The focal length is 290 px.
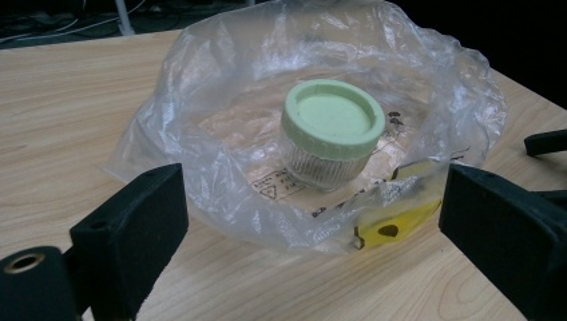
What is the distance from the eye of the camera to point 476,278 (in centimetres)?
22.3

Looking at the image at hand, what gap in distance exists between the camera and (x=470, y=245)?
8.4cm

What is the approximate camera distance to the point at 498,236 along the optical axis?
0.242 ft

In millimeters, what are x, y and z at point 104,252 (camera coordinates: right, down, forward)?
(-37, 19, 60)

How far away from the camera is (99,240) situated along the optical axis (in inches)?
2.33

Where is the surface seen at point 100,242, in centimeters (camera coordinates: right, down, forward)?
(-3.8, 1.7, 5.9)

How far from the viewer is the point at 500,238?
7.3 centimetres

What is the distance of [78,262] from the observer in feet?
0.197

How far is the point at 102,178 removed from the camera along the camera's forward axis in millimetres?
234

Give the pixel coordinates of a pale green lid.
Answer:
(332, 119)

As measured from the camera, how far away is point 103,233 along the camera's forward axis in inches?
2.32

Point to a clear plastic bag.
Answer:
(221, 119)
